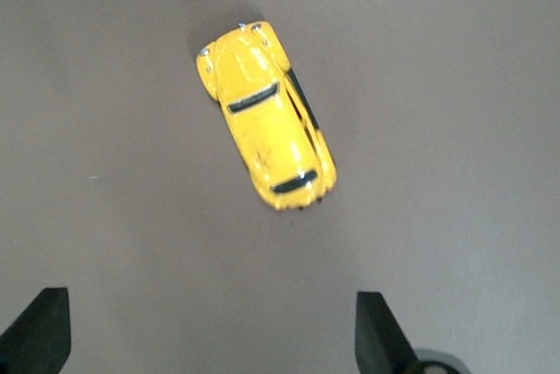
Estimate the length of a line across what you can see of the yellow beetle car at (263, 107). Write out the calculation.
Actual size ≈ 10.4 cm
Edge pixels: (227, 33), (312, 204)
Size in the image = sqrt((312 - 227)^2 + (204 - 33)^2) = 191 px
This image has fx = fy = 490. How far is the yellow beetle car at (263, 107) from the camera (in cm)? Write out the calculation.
Distance from the camera = focal length * actual size / size in the image = 490 * 10.4 / 191 = 26.7 cm
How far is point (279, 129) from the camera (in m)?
0.25
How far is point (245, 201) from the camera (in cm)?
29.9
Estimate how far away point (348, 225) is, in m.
0.29
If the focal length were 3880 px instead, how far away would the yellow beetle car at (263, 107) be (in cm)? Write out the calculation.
Distance from the camera = focal length * actual size / size in the image = 3880 * 10.4 / 191 = 211.3 cm
